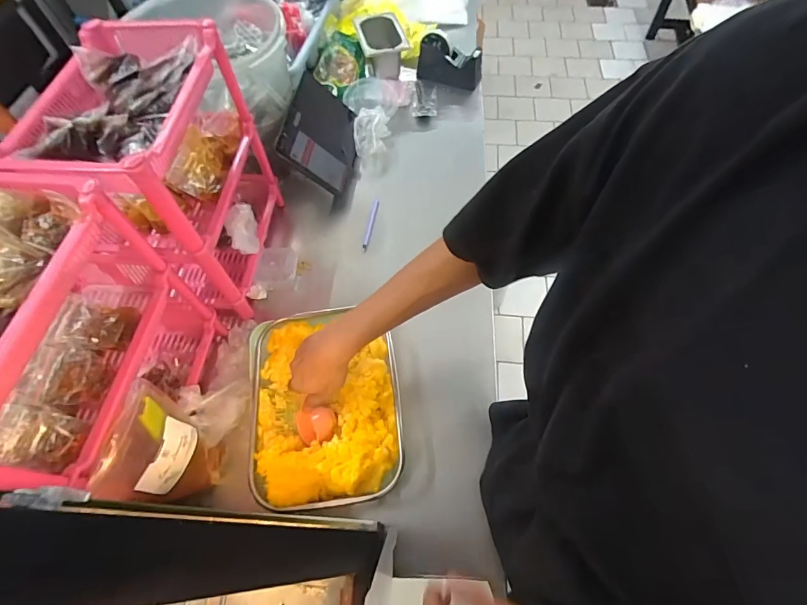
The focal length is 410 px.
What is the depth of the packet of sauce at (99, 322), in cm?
55.1
